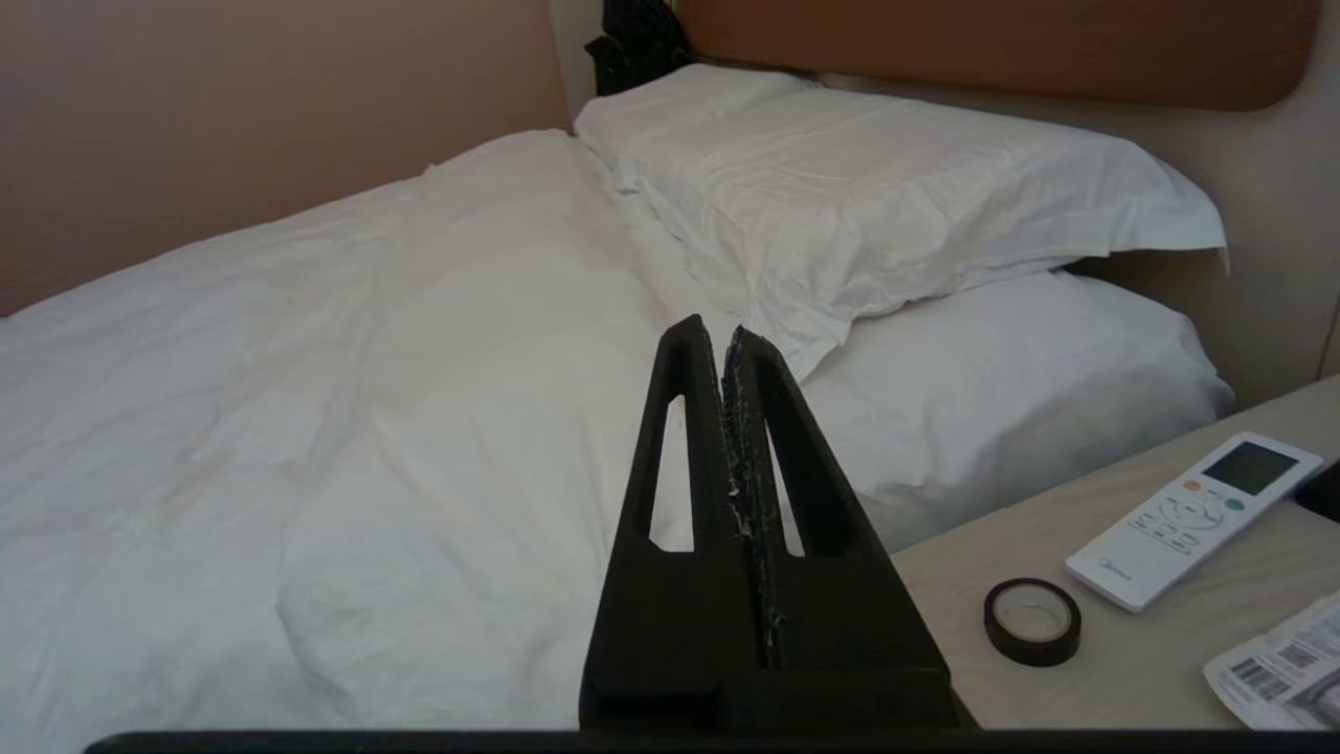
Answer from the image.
width of the white remote @ (1193, 519) (centimeters)?
Answer: 5.4 cm
What's the depth to the duvet @ (366, 366) (centimeters)?
Answer: 70.8 cm
How far apart, point to point, are the black tape roll @ (1032, 620) and the paper slip @ (1281, 670) (centimeters)?
Answer: 11.8 cm
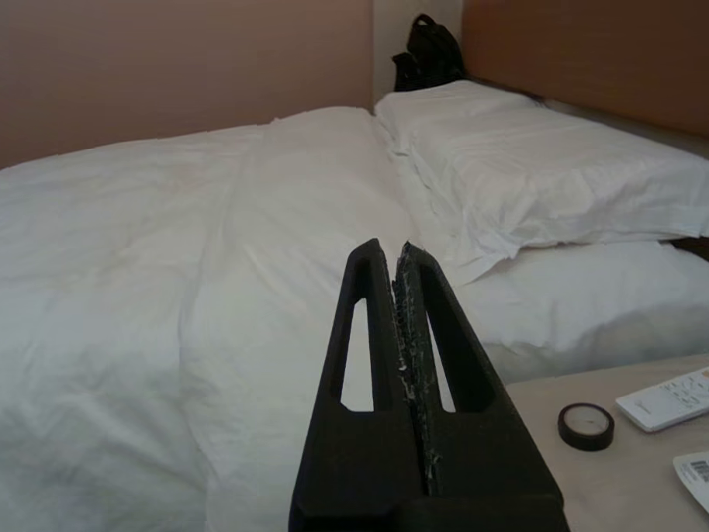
width of the small round clock @ (586, 426) (centimeters)?
Answer: 5.5 cm
What's the depth to the white remote @ (703, 390) (centimeters)?
Answer: 54.2 cm
How far apart, point to point, are the white remote @ (703, 390) and the bedside table @ (634, 481) (centimeters)?
Answer: 14.7 cm
